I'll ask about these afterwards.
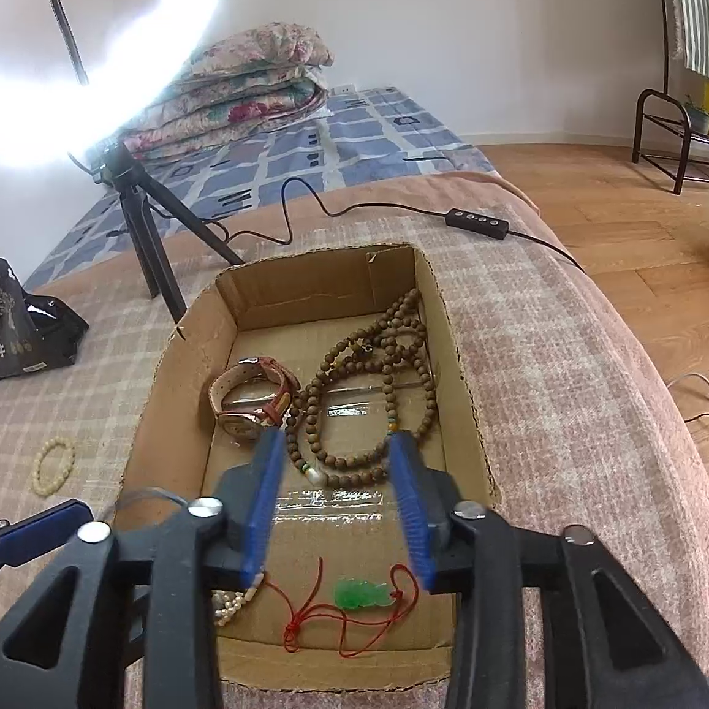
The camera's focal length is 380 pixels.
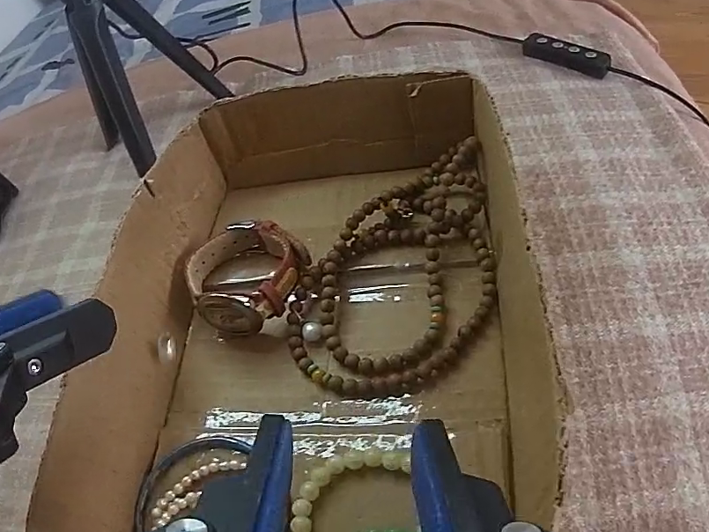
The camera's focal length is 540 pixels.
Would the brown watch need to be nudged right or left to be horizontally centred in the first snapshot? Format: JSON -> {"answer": "right"}
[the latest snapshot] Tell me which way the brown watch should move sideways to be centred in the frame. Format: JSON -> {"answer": "right"}
